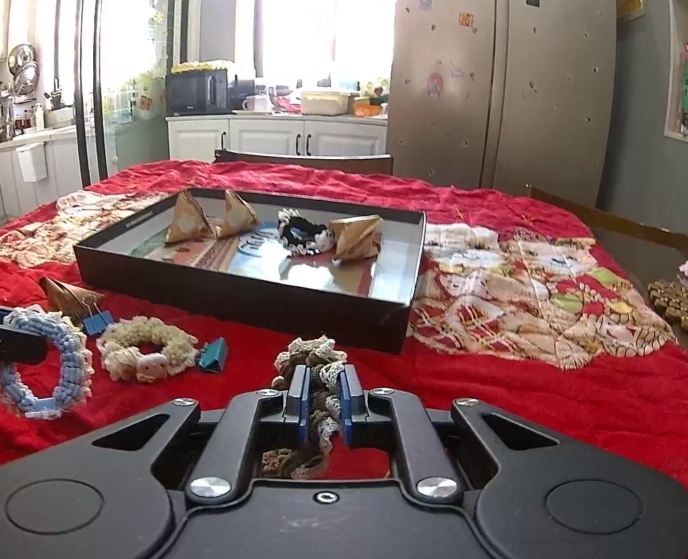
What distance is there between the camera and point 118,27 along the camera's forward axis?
5.194 feet

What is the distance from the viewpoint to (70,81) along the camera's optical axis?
2.54 metres

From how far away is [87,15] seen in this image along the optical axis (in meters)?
1.30

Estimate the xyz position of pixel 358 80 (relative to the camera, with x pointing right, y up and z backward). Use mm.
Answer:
(96, 1166, -2055)

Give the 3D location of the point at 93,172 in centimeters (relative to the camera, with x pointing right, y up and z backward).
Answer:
(-136.8, 59.4, -174.5)

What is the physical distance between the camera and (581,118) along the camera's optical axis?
1211 millimetres

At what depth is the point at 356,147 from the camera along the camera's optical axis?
73.09 inches

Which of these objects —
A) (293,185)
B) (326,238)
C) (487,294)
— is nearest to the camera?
(487,294)

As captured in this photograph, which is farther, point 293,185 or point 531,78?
point 531,78

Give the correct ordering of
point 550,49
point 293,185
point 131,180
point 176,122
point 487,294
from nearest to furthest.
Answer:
1. point 487,294
2. point 293,185
3. point 131,180
4. point 550,49
5. point 176,122

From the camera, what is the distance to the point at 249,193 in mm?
479

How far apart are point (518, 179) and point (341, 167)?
85.4 centimetres

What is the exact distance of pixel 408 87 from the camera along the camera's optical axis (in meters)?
1.35

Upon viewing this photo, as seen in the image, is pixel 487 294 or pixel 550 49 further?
pixel 550 49

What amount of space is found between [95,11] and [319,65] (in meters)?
1.39

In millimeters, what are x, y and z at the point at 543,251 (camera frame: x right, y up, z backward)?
(260, 37, -456)

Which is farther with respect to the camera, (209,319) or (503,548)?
(209,319)

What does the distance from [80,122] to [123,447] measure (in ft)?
7.03

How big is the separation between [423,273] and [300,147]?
5.618 ft

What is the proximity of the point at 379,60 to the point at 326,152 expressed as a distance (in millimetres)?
718

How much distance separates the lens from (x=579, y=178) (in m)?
1.31

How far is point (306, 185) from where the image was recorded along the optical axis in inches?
24.87

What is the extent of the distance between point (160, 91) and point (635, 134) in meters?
2.56
